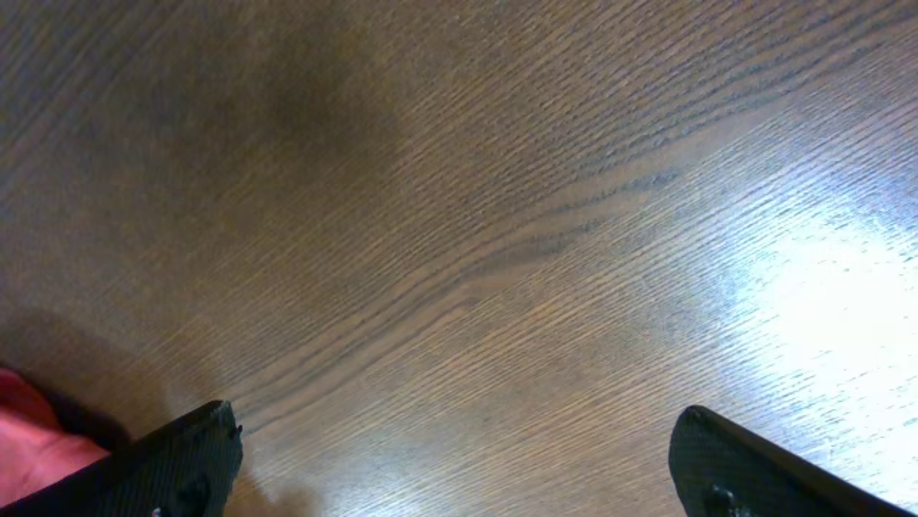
TCP aim correction toward the fabric at [43, 453] = 22.7 cm to the left, 13.3 cm down
remaining TCP advance to the fabric at [43, 453] = 11.3 cm
